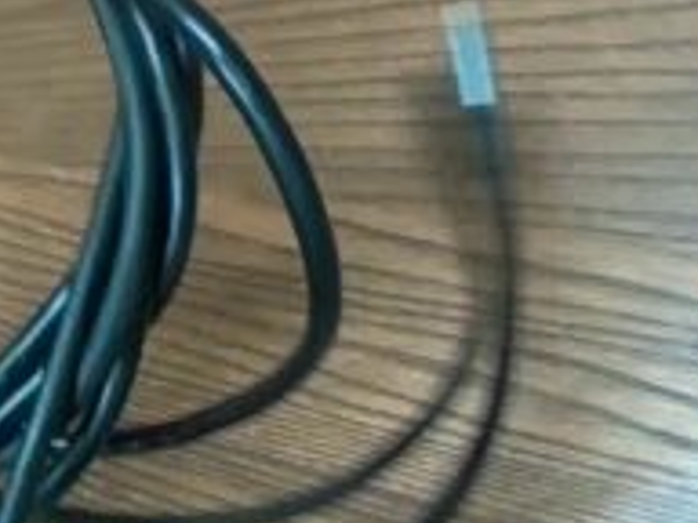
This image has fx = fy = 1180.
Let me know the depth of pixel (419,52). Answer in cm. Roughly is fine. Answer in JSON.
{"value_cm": 34}
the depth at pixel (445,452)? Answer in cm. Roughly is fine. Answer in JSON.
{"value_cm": 30}
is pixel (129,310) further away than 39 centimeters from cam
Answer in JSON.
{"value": false}
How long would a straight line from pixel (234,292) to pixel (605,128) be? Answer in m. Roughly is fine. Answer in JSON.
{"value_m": 0.11}
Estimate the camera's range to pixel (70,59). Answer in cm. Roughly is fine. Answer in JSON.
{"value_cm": 40}
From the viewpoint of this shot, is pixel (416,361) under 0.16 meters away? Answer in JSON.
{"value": false}
